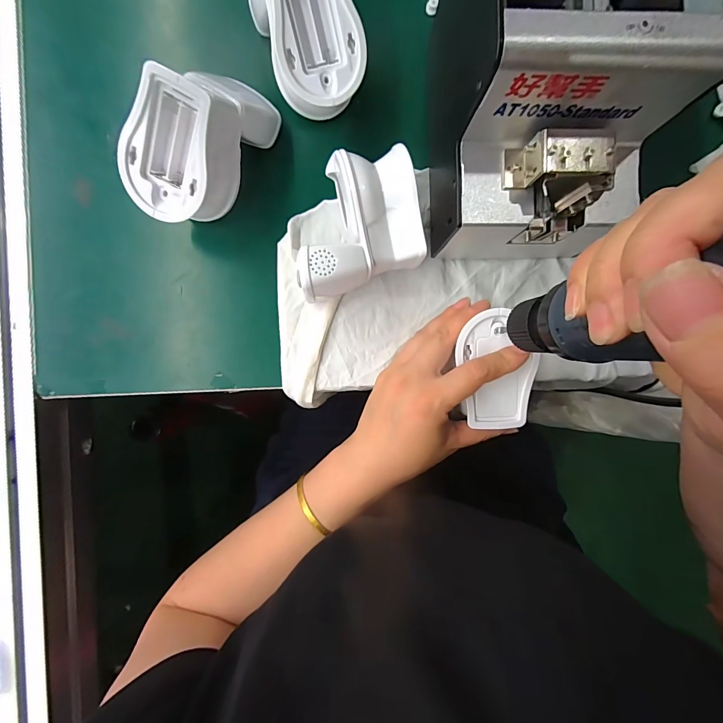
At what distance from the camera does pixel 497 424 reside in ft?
0.904

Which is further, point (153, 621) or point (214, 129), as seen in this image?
point (153, 621)

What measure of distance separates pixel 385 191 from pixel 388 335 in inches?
4.49

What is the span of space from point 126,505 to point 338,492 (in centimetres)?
58.2

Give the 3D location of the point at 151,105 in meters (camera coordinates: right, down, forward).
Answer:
(-0.136, -0.166, 0.235)

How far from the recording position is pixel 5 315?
0.297 metres

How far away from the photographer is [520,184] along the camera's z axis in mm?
240

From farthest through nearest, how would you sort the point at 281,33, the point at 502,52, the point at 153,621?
1. the point at 153,621
2. the point at 281,33
3. the point at 502,52

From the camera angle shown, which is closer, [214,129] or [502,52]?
[502,52]

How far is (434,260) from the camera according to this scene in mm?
315

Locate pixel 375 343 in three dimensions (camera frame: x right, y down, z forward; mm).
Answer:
(12, -16, 315)

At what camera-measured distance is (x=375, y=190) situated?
0.866 ft

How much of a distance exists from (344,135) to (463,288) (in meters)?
0.174

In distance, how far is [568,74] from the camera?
0.607ft

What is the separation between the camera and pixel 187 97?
0.760 ft

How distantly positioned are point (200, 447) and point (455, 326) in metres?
0.705

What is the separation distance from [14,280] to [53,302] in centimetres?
3.1

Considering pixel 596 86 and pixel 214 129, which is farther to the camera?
pixel 214 129

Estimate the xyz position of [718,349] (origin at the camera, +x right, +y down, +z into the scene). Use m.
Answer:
(0.081, -0.003, 0.082)

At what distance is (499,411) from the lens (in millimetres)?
275

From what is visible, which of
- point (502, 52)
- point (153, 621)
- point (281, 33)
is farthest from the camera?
point (153, 621)

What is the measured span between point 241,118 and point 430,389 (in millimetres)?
239

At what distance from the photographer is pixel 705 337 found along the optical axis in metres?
0.084
